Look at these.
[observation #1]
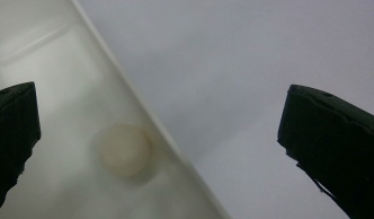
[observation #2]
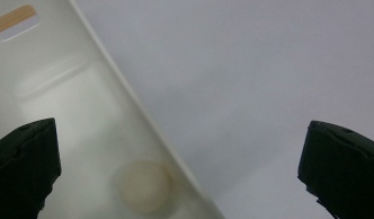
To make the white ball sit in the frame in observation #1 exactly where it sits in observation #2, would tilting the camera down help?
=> no
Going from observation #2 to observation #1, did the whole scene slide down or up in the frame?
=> up
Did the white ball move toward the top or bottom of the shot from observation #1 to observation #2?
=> bottom
